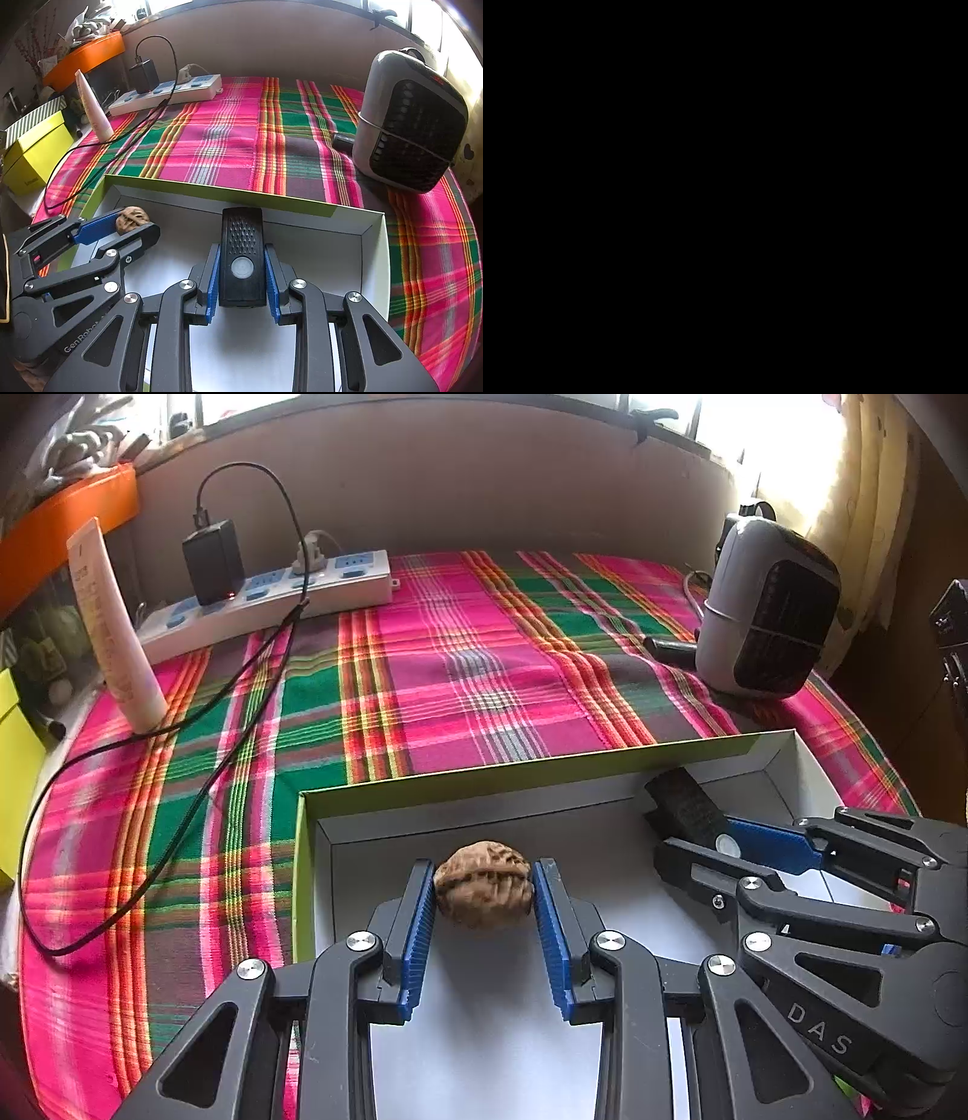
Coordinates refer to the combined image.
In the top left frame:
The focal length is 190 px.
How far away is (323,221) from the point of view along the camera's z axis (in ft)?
0.401

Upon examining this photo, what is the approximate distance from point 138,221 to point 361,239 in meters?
0.175

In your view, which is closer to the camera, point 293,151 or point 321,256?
point 321,256

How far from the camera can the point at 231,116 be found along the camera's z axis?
0.785ft

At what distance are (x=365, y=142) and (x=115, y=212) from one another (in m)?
0.225

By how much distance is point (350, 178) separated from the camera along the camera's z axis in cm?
16.3

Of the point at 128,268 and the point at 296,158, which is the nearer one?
the point at 128,268

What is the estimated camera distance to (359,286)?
0.105 metres

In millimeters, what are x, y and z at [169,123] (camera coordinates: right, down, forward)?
(-105, -118, 246)

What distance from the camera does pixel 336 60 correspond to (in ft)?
0.984

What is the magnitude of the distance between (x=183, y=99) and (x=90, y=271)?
0.303m

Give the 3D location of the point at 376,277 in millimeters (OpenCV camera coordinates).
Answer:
(88, 49, 89)

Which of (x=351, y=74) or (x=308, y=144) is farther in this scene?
(x=351, y=74)

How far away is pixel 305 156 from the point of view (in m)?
0.181

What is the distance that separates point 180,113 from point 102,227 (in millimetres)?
216

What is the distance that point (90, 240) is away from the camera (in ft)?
0.359

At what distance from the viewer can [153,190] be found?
14.6 centimetres
